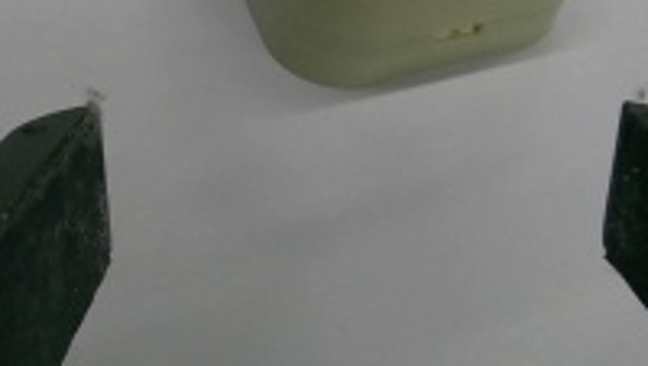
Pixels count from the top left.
point <137, 293> camera depth: 5.7 inches
estimated 3D distance, point <322, 11> to point <286, 166>: 1.4 inches
point <286, 95> depth: 6.8 inches
depth of point <202, 361>: 5.5 inches
